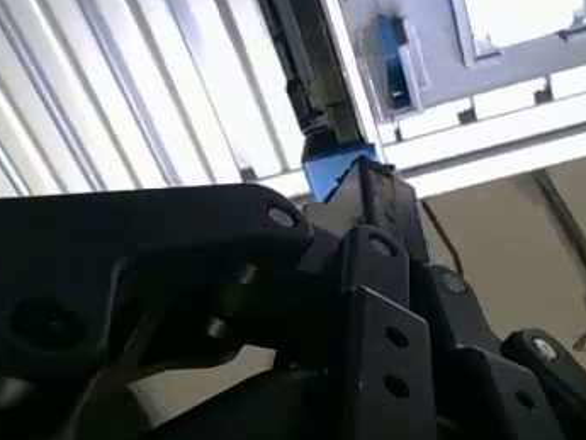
Question: Which one is closer up, the point at [374, 243] or the disk located at [301, 11]?
Answer: The point at [374, 243]

Question: what is distance of the point at [157, 107] to the camera
Roughly is fine.
Answer: 14 in

Question: Compare the depth of the point at [272, 177] and the point at [63, 301]; which is closer to the camera?
Answer: The point at [63, 301]

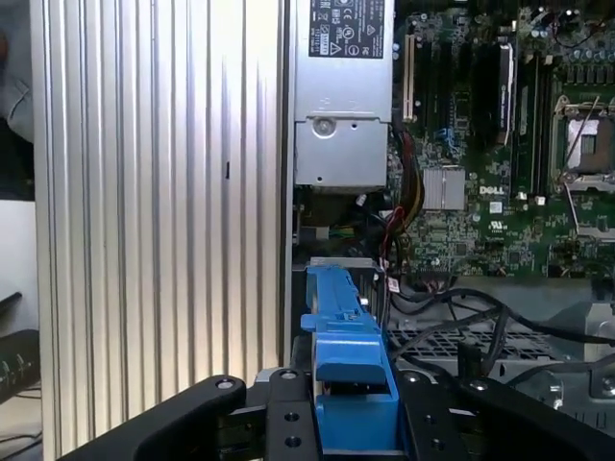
Question: Which one is closer up, the point at [127, 55] or the blue carrier located at [345, 351]?
Answer: The blue carrier located at [345, 351]

Question: what is distance of the point at [102, 251] to the camera
Roughly is fine.
Answer: 18 in

Question: Compare the depth of the point at [294, 438] and the point at [153, 28]; which is closer to the camera?
Answer: The point at [294, 438]

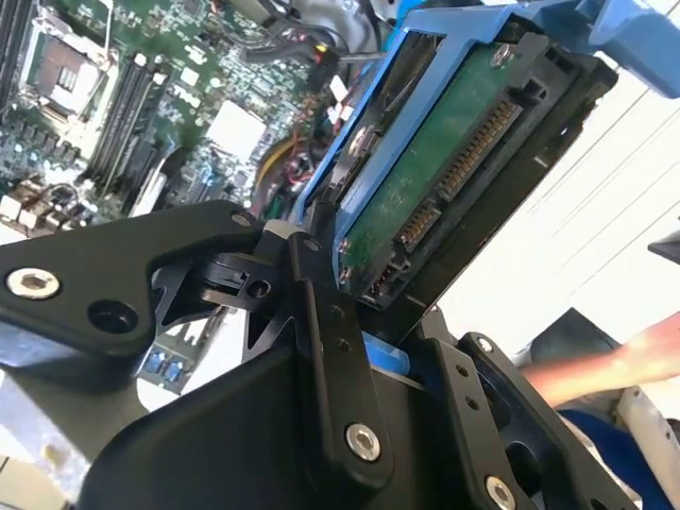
Question: Which one is closer up, the point at [536, 177] or the point at [36, 73]?
Answer: The point at [536, 177]

Question: what is distance of the disk located at [446, 181] to the camera
Roughly is fine.
Answer: 4 in

Question: Compare the depth of the point at [468, 179] and the point at [137, 289]; which is closer to the camera?
Answer: The point at [137, 289]

